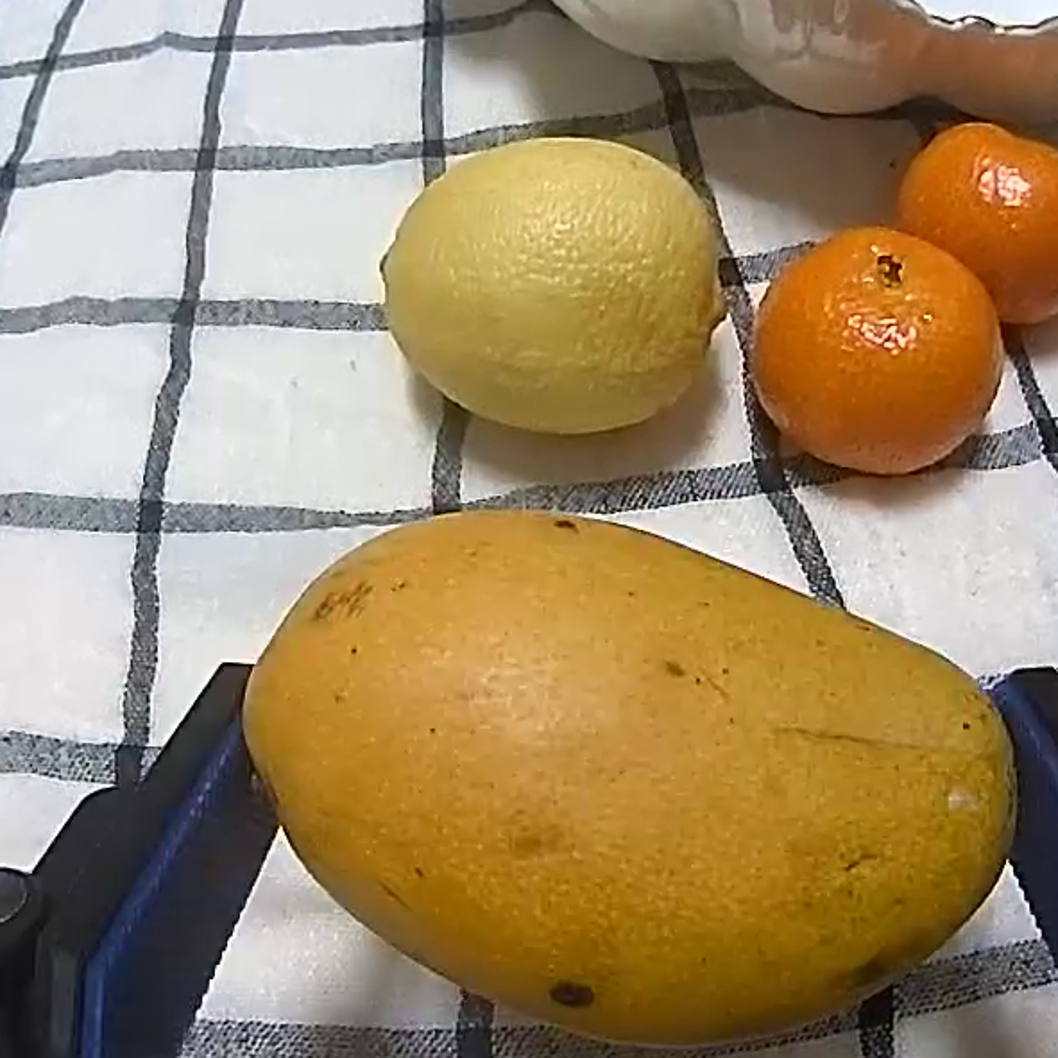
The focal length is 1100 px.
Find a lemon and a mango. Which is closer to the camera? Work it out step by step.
Lemon: pixel (554, 278), depth ≈ 18.0 cm
Mango: pixel (613, 779), depth ≈ 9.1 cm
Comparison: 9.1 < 18.0
Answer: mango
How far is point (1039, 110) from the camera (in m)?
0.235
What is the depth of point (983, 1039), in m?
0.142
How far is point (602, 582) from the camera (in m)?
0.104
